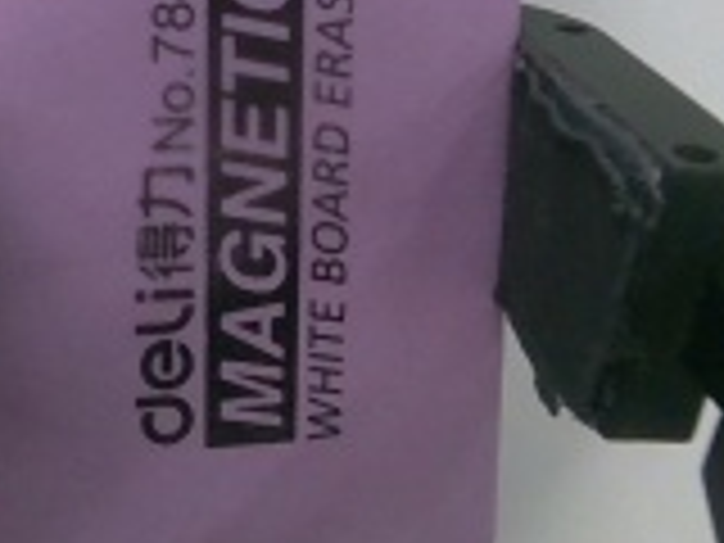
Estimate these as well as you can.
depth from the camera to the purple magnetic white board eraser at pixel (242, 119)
9.3 centimeters
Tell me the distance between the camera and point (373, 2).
9.4 centimeters
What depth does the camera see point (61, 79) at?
8.7 centimeters
